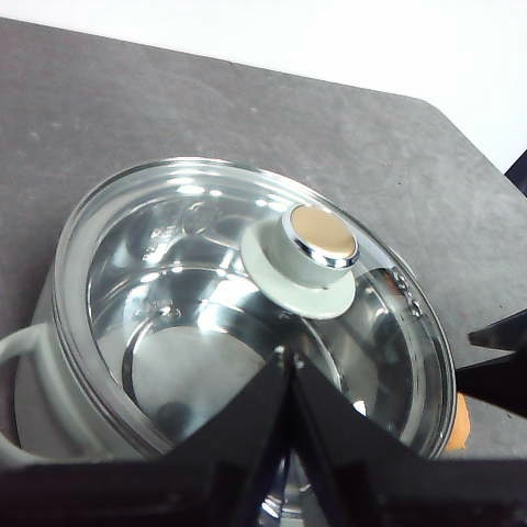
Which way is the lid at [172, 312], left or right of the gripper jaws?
left
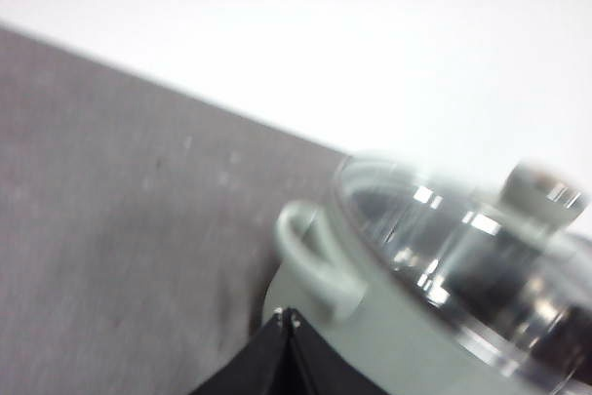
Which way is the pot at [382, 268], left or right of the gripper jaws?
right
